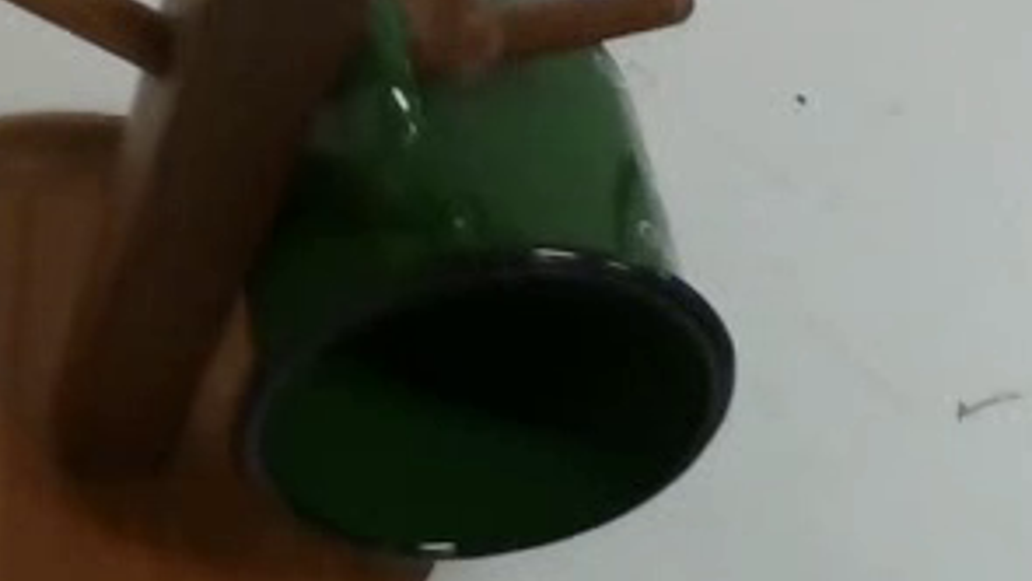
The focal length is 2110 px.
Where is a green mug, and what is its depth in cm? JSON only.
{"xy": [495, 365], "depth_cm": 43.0}
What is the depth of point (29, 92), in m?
0.491
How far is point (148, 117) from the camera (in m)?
0.349
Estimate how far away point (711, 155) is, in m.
0.564
